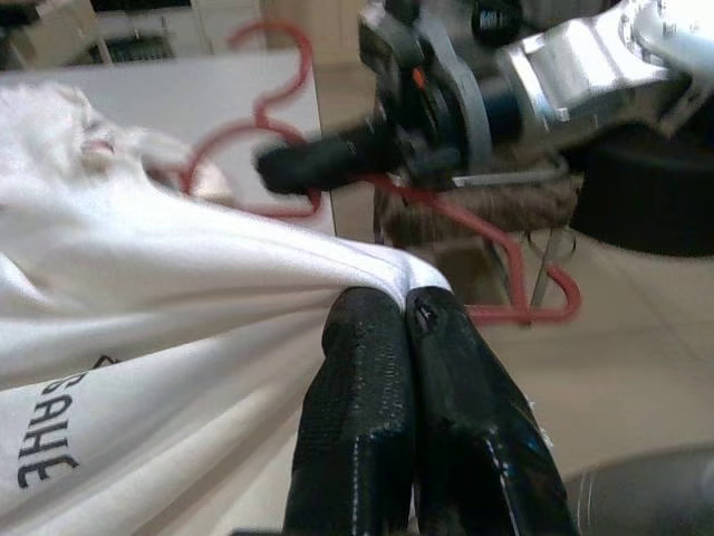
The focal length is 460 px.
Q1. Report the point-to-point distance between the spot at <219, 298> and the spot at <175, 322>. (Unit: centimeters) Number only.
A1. 1.7

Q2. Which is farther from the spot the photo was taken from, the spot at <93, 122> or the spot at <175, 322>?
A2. spot at <93, 122>

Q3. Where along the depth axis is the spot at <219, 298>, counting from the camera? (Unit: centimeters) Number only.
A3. 11.6

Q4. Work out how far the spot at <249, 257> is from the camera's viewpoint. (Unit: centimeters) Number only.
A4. 10.9

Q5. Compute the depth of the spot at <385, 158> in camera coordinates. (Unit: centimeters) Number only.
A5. 23.7

